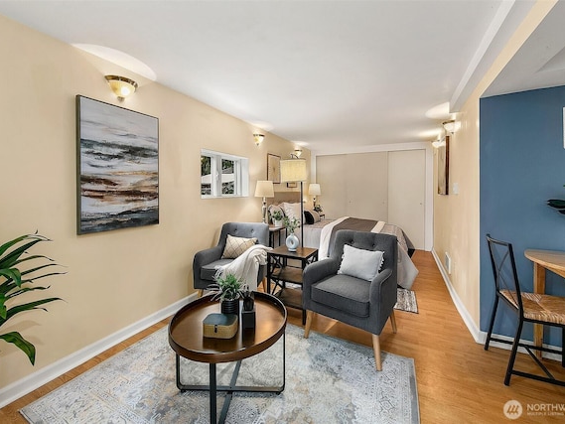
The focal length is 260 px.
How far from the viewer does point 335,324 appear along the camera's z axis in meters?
2.63

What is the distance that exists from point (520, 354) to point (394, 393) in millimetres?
1258

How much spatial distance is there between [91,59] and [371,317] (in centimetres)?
297

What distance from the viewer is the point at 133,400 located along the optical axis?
64.7 inches

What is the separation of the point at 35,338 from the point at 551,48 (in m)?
3.69

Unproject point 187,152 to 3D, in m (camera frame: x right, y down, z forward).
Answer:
(-1.10, -0.69, 3.00)

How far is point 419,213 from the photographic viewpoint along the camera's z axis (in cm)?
590

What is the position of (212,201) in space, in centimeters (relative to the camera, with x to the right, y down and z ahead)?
(-92, -15, 344)

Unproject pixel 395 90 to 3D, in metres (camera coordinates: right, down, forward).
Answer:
(1.22, -1.32, 2.88)

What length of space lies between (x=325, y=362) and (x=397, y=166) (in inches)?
202

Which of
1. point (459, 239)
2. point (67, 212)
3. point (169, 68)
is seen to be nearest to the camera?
point (67, 212)

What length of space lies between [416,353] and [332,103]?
2.78 meters

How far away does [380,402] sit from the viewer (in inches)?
64.8

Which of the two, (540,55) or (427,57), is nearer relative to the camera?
(540,55)

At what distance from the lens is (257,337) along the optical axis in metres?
1.48

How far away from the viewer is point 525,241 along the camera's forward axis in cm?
218

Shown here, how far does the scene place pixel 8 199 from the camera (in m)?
1.65

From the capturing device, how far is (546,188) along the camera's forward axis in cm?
210

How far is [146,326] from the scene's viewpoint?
2.56 m

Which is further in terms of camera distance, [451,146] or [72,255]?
[451,146]

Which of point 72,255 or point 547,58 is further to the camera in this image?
point 72,255

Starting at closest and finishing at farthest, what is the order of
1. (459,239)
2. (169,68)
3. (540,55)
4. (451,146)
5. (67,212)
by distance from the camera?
(540,55)
(67,212)
(169,68)
(459,239)
(451,146)

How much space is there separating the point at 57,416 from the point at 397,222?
6.10m
